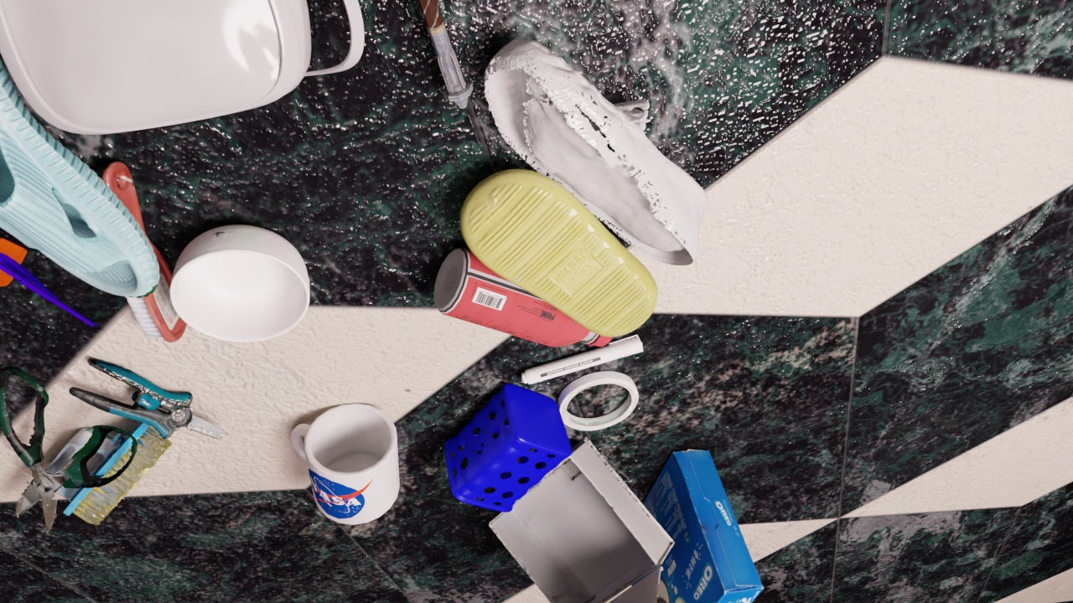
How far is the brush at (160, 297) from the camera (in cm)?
61.0
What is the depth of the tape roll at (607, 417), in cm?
87.6
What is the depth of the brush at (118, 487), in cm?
76.0
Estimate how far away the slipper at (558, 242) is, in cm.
65.7
